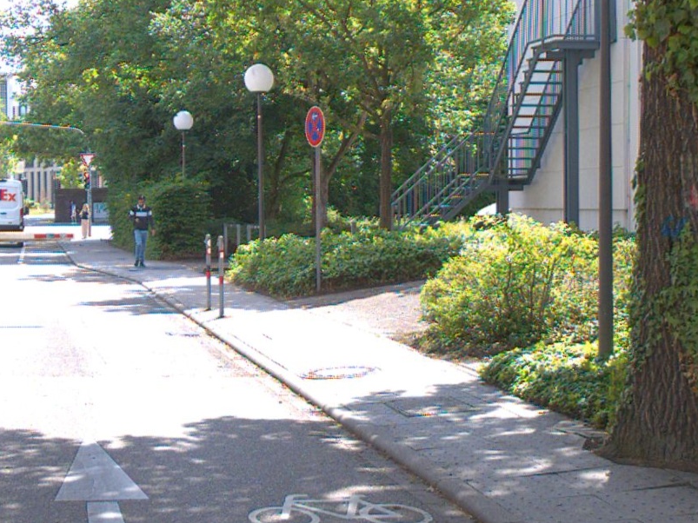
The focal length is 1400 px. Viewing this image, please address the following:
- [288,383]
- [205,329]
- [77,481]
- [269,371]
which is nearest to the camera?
[77,481]

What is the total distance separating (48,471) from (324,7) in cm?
2045

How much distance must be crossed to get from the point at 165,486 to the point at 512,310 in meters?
6.77

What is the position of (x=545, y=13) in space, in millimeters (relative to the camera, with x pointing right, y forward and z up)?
(4151, 30086, 5030)

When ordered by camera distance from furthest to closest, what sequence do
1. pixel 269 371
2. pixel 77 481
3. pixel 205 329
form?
1. pixel 205 329
2. pixel 269 371
3. pixel 77 481

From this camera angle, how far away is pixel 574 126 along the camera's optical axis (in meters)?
27.0

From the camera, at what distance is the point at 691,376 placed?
769 cm

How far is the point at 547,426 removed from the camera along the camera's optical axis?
367 inches

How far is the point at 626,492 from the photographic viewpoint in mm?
7213

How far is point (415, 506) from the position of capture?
709 cm

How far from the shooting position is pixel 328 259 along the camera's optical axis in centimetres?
2212

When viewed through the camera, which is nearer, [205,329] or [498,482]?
[498,482]

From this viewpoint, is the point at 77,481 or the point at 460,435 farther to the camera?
the point at 460,435

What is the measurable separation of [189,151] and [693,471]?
37.4 m

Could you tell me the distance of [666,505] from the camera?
6981 mm

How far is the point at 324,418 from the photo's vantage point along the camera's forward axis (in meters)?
10.2

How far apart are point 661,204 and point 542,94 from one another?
905 inches

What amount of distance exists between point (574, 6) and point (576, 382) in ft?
64.2

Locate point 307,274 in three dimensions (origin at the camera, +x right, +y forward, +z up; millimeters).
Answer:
(-660, 21854, -186)

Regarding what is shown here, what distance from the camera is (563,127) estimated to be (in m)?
29.3

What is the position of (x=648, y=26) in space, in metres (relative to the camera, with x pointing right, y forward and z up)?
(1.61, 7.71, 1.21)

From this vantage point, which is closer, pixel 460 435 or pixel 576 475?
pixel 576 475

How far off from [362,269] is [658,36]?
46.9 feet
